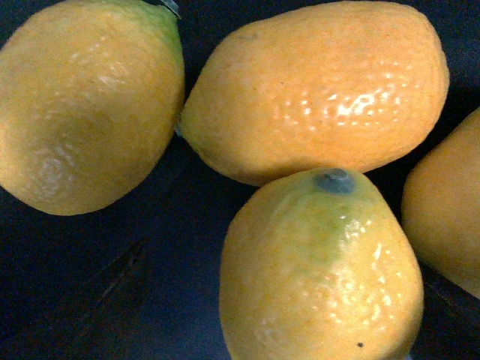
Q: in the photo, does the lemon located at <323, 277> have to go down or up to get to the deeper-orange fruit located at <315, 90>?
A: up
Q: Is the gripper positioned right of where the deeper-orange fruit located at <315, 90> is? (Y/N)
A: N
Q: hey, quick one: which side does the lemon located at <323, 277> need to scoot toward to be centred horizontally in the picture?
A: left
